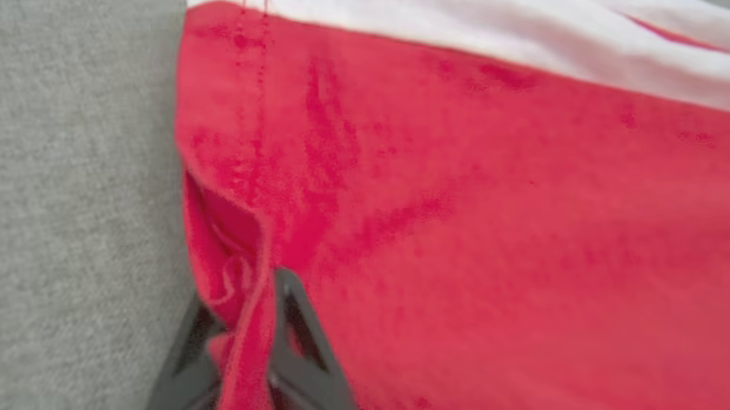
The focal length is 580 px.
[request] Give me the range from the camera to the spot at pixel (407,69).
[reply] 14.3 cm
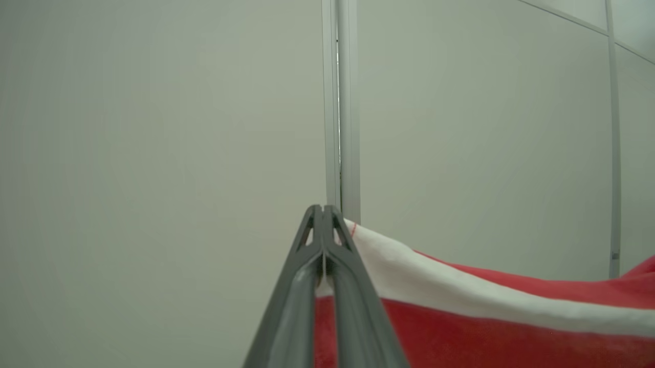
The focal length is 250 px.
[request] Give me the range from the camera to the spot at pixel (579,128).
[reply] 74.3 cm
